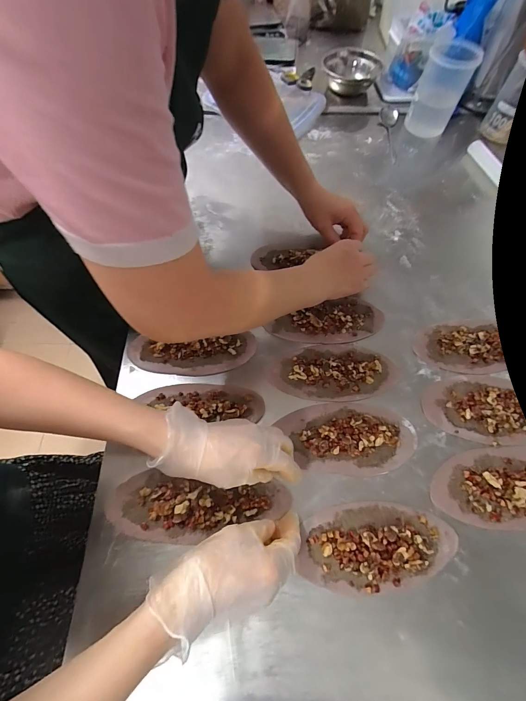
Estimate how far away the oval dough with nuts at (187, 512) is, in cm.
36.4
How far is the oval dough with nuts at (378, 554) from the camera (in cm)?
34.8
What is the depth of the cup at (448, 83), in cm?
65.3
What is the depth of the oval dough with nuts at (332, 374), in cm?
43.7
